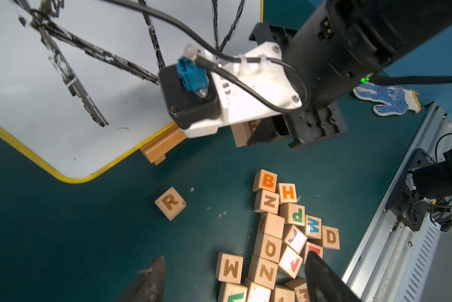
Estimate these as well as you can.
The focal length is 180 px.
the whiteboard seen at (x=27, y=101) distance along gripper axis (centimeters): 8.5
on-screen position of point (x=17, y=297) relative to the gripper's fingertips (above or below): below
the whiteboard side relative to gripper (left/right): left
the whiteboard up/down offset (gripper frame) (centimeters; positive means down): -5.6
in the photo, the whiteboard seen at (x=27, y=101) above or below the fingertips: above
